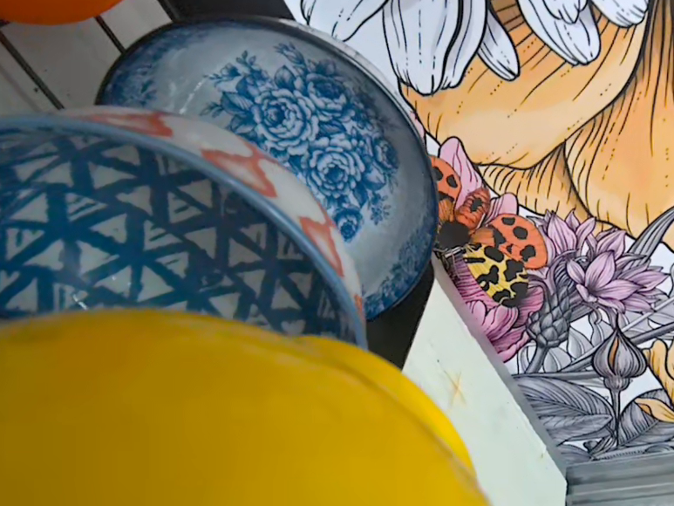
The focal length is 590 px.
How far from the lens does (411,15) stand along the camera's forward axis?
14.13 inches

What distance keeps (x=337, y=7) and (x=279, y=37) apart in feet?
0.55

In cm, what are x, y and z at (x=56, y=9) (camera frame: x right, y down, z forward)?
(-7.7, -6.8, 20.8)

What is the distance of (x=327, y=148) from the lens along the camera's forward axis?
0.859ft

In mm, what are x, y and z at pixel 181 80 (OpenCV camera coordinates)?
(-51, -58, 239)

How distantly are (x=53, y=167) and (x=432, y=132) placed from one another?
26.0 centimetres

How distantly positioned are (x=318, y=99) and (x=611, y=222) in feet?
0.81

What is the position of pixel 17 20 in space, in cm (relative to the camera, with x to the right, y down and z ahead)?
(-8.9, -6.6, 21.4)

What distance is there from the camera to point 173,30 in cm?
20.2

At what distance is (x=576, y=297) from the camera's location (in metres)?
0.44

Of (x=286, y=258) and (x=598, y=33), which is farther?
(x=598, y=33)

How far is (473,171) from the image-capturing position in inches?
16.09

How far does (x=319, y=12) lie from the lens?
385 millimetres

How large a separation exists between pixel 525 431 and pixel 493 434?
0.195ft

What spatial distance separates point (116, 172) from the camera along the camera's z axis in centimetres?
19.9

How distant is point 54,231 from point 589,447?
516mm

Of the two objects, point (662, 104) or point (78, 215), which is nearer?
point (78, 215)

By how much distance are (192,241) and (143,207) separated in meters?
0.02

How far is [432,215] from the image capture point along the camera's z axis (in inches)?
8.35

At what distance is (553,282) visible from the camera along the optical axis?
44.0 cm
